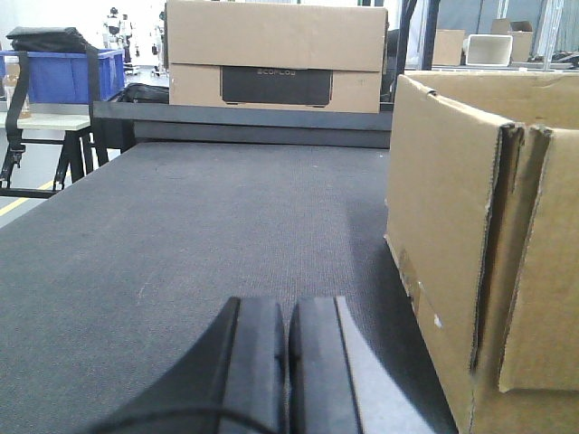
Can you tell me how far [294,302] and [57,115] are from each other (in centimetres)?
122.7

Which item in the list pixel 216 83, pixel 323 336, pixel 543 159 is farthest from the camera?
pixel 216 83

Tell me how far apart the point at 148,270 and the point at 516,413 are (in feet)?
1.09

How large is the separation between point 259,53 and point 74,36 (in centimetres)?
69.2

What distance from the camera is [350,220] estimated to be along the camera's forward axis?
1.937 feet

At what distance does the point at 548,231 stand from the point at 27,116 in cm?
144.9

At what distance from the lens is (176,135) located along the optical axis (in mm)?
971

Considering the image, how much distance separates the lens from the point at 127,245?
0.50m

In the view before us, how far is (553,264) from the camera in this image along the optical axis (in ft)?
0.70

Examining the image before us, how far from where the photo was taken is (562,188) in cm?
19.9

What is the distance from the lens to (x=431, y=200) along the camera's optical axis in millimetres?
323

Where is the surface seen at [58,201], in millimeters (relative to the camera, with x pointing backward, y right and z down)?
(-633, -309, 4)

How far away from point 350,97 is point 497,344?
30.86 inches

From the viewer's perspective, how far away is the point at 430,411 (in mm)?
287

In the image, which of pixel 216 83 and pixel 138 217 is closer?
pixel 138 217

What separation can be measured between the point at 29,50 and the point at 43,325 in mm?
1237

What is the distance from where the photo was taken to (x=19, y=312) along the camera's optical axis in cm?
37.7

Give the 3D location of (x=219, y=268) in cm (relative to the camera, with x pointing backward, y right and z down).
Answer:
(-45.6, -6.0, 7.2)

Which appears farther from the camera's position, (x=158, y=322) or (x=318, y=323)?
(x=158, y=322)

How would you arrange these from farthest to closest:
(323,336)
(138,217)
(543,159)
(138,217) > (543,159) > (323,336)

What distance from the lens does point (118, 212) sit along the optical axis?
23.60 inches

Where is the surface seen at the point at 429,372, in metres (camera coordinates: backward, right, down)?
(-0.321, 0.108, 0.125)

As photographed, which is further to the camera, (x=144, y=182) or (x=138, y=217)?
(x=144, y=182)
